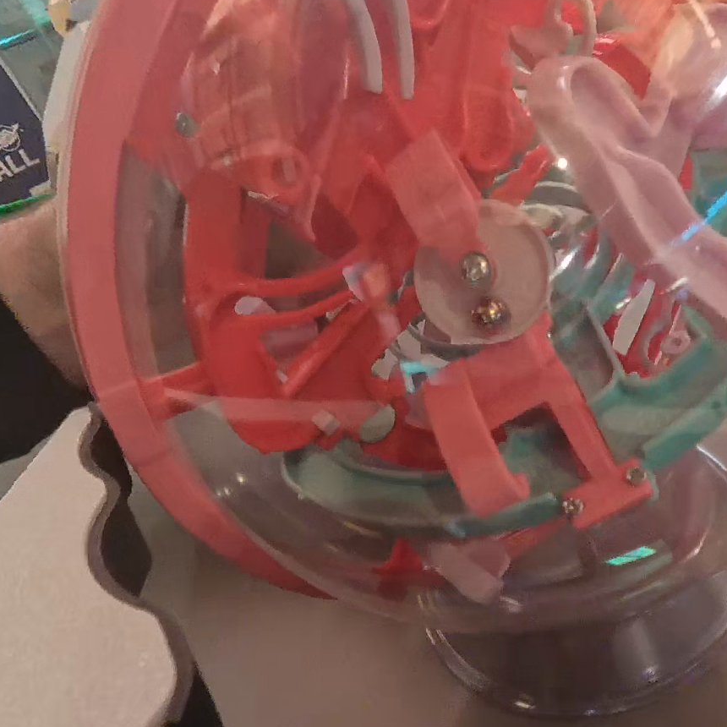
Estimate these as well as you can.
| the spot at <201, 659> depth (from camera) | 23.7 cm |
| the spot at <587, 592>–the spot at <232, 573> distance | 18.6 cm |
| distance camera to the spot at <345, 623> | 22.4 cm |
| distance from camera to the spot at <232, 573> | 26.7 cm |
